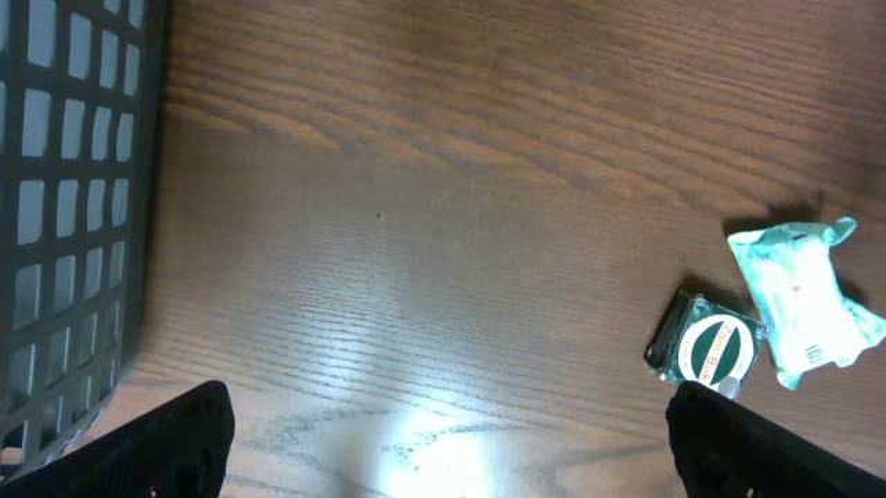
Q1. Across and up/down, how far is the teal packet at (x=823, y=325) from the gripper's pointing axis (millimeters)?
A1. 260 mm right, then 110 mm down

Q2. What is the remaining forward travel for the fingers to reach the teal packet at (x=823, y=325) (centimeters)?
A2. 18.3 cm

